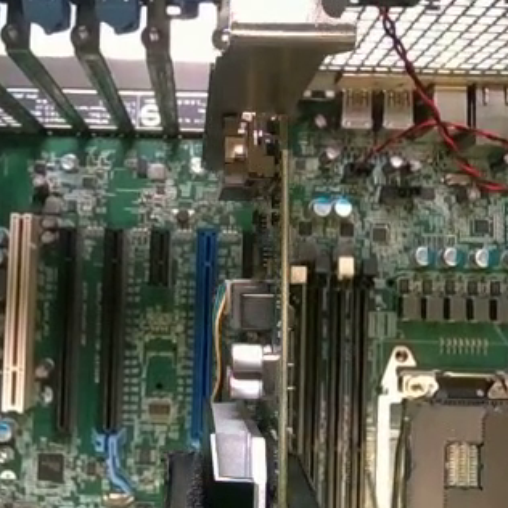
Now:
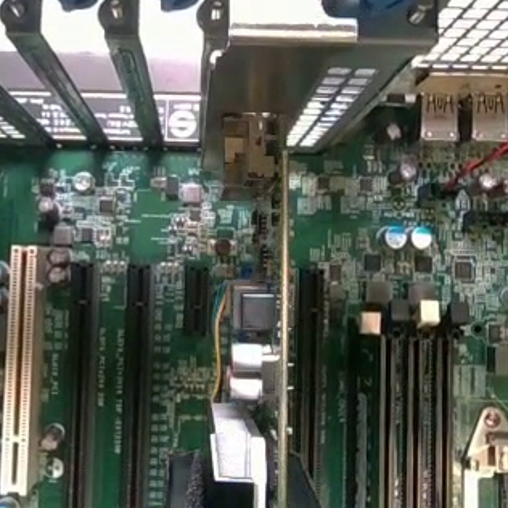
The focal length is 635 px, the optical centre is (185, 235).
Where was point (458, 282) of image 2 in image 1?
[376, 244]
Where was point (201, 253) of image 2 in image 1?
[165, 220]
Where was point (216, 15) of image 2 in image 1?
[154, 37]
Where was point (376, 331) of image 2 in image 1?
[303, 282]
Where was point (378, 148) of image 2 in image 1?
[311, 135]
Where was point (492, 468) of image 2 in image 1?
[400, 395]
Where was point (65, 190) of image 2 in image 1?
[54, 169]
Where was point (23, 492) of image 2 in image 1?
[20, 411]
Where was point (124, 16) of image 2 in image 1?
[89, 37]
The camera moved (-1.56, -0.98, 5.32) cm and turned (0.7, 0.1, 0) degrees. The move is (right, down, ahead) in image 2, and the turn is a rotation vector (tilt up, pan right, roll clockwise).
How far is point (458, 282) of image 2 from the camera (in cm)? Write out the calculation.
Same point in image 1: (376, 244)
Lens distortion: small
Without the rotation = (376, 244) rotated by (-0.7, -0.1, 0) degrees = (375, 252)
Shift in x = 375 - 458 = -83 px
Pixels from centre = 375 - 185 = 190 px
Depth = (focal length * move right - pixels from centre * move ahead) / shift = (635 * (-1.56) - 190 * 5.32) / (-83) = (-990.6 - 1010.8) / (-83) = -2001.4 / (-83) = 24.1 cm
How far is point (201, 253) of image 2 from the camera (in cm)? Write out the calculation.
Same point in image 1: (165, 220)
Lens distortion: small
Without the rotation = (165, 220) rotated by (-0.7, -0.1, 0) degrees = (164, 228)
Shift in x = 164 - 201 = -37 px
Pixels from centre = 164 - 185 = -21 px
Depth = (focal length * move right - pixels from centre * move ahead) / shift = (635 * (-1.56) - (-21) * 5.32) / (-37) = (-990.6 - (-111.72)) / (-37) = -878.88 / (-37) = 23.8 cm
